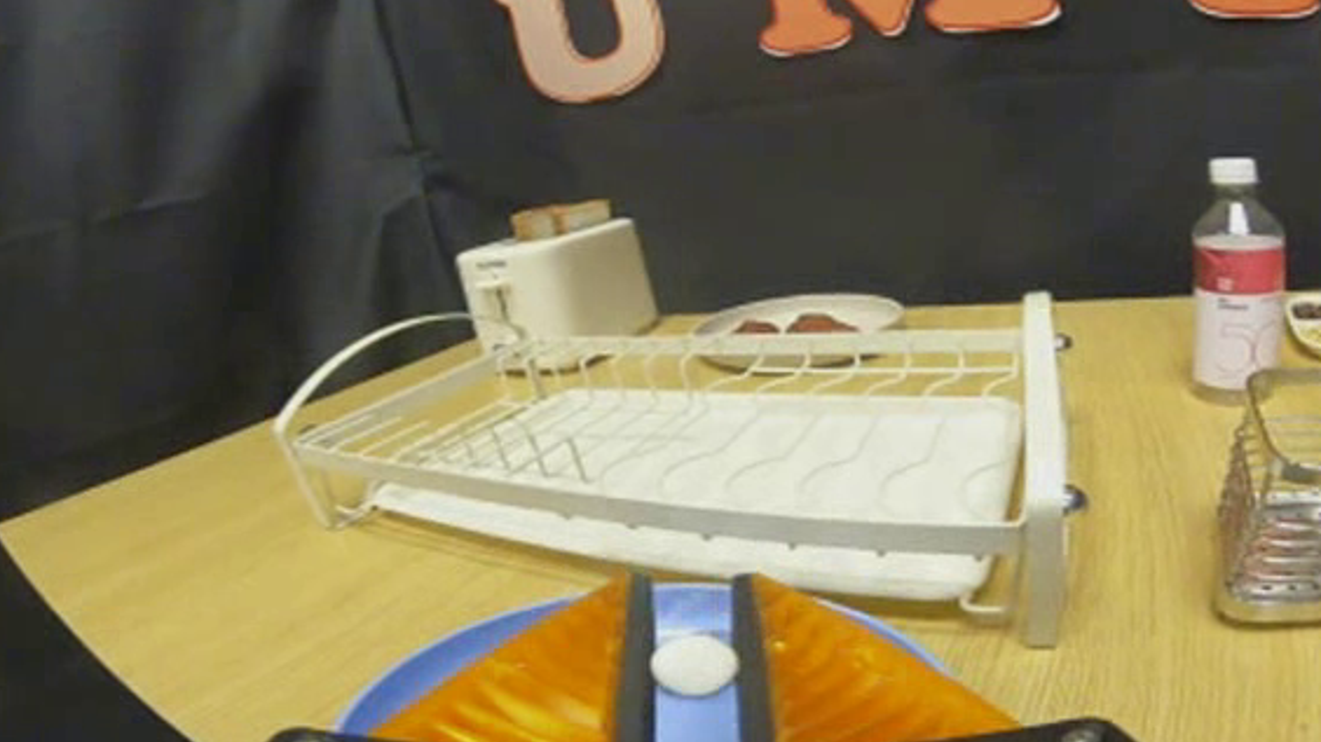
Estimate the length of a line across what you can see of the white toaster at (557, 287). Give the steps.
Actual size ≈ 19.0 cm
Edge pixels: (466, 303), (647, 273)
Size in the image = √((647 - 466)² + (303 - 273)²) = 183 px
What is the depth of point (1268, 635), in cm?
20.7
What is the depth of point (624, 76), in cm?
90.8
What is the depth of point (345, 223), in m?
1.068
